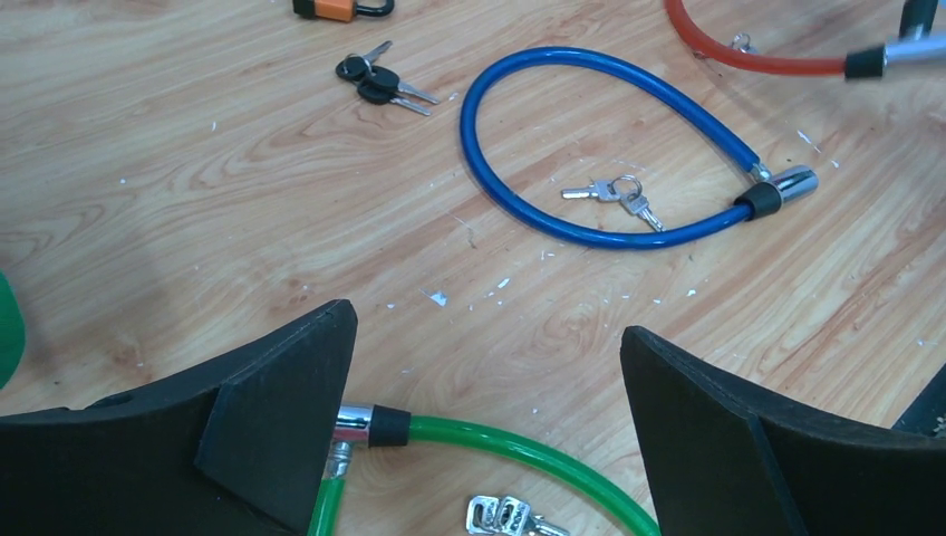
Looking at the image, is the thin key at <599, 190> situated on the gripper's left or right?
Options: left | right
right

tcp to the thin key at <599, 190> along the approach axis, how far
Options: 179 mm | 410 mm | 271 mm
179 mm

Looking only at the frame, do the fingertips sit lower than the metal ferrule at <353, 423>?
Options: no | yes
no

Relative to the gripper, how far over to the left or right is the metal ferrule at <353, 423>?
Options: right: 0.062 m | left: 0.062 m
left: 0.062 m

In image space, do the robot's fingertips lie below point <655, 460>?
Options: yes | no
no

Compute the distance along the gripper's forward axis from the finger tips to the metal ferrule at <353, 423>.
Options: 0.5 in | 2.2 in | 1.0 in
0.5 in

